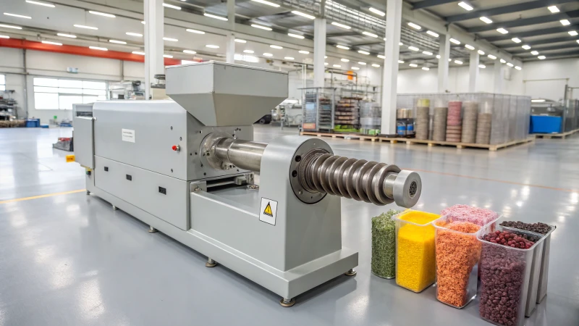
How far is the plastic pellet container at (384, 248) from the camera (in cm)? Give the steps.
Endpoints: (389, 209), (386, 279)
True span ≈ 38.5 cm
Span in the image = √((389 - 386)² + (279 - 209)²) = 70 px
Focal length ≈ 360 px
Distance = focal length · true span / span in the image = 360 · 38.5 / 70 = 198.0 cm
